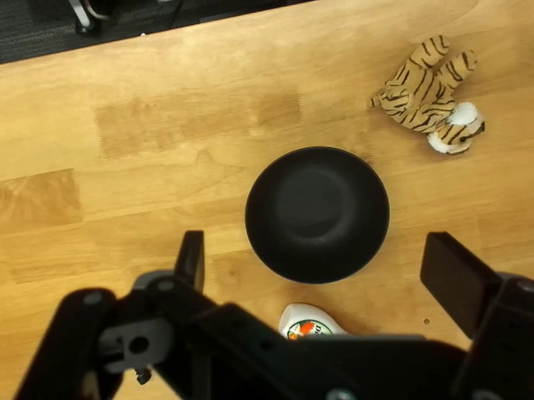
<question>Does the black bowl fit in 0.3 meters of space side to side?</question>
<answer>yes</answer>
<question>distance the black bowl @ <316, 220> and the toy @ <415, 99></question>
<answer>approx. 0.193 meters</answer>
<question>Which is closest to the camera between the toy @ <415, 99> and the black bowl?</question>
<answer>the toy</answer>
